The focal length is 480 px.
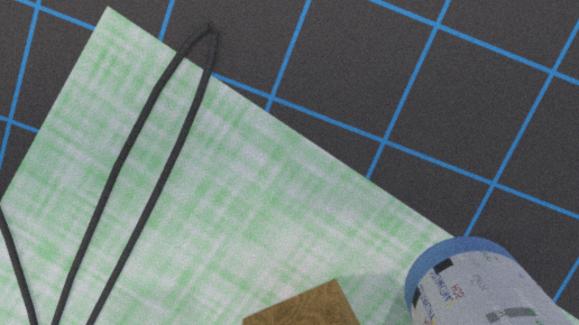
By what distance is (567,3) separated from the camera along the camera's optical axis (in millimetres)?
189

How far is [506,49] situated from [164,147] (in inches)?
5.81

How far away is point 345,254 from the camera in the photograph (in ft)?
0.725

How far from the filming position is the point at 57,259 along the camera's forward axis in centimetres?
22.6

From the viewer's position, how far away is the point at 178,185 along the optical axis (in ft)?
0.702

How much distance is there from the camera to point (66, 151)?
0.211 metres

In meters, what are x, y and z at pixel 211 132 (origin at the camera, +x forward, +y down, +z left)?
(0.207, -0.013, 0.034)

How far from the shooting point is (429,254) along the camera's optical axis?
0.703 ft

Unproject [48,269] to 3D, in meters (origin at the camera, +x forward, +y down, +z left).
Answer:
(0.227, 0.050, 0.113)

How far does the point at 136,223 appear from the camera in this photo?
21.9cm

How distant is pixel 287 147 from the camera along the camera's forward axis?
0.208m

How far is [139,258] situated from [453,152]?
0.488 feet

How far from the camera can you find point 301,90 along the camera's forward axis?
7.91 inches

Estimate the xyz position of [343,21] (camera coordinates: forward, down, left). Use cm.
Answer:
(19.3, -5.7, -2.2)
